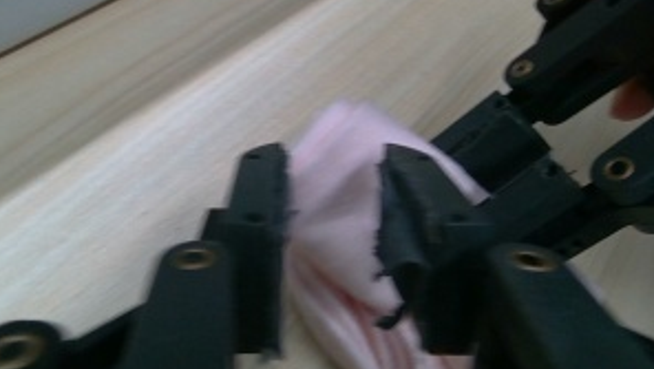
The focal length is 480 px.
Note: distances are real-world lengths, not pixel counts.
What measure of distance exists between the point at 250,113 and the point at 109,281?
0.07 metres

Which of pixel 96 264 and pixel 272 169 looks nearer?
pixel 272 169

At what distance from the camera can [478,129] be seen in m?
0.12

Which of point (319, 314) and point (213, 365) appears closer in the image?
point (213, 365)

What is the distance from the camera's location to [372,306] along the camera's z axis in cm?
11.9

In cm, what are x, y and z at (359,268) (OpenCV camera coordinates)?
(0.7, 1.8, 10.7)

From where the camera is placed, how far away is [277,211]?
8.2 centimetres

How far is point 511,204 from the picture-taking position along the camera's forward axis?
0.343 feet

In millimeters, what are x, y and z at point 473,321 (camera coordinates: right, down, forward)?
(23, 22, 79)

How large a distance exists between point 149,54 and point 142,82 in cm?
1.2

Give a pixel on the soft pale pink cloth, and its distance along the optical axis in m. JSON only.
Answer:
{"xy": [343, 261], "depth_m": 0.106}

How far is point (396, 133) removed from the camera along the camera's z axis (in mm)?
105

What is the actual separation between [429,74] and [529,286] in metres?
0.13

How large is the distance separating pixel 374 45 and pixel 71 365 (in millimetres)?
149

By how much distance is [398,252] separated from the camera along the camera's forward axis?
8.2 cm

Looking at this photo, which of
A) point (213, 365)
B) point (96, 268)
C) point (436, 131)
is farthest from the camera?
point (436, 131)

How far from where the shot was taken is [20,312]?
0.11 m

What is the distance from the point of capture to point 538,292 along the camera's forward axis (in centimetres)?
6.5
